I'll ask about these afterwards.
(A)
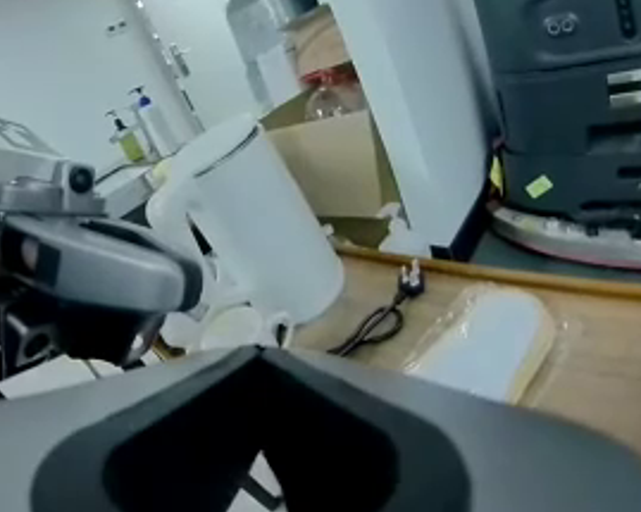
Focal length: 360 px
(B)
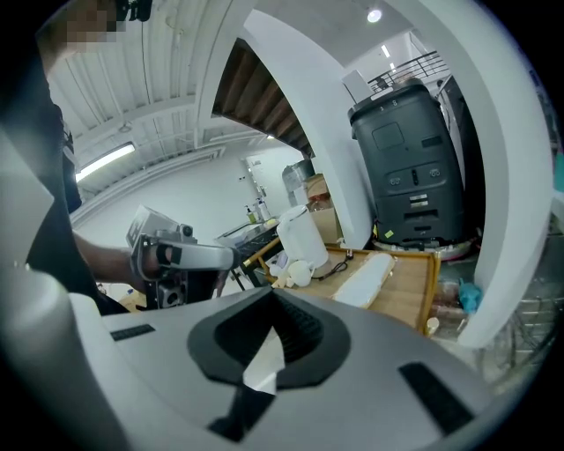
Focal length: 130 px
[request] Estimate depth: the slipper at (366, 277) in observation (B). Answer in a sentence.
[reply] The camera's distance to the slipper at (366, 277) in observation (B) comes out to 34.2 centimetres.
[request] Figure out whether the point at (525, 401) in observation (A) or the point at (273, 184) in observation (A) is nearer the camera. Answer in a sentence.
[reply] Checking the point at (273, 184) in observation (A) against the point at (525, 401) in observation (A), the one with less depth is the point at (525, 401) in observation (A).
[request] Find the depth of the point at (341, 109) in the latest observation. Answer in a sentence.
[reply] Looking through the camera, the point at (341, 109) in the latest observation is about 92.1 centimetres away.
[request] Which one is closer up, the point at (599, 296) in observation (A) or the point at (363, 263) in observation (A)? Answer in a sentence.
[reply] For the point at (599, 296) in observation (A) versus the point at (363, 263) in observation (A), closer to the camera is the point at (599, 296) in observation (A).
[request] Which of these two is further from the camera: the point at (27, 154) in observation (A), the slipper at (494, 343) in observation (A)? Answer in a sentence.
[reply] Of the point at (27, 154) in observation (A) and the slipper at (494, 343) in observation (A), the more remote from the camera is the slipper at (494, 343) in observation (A).
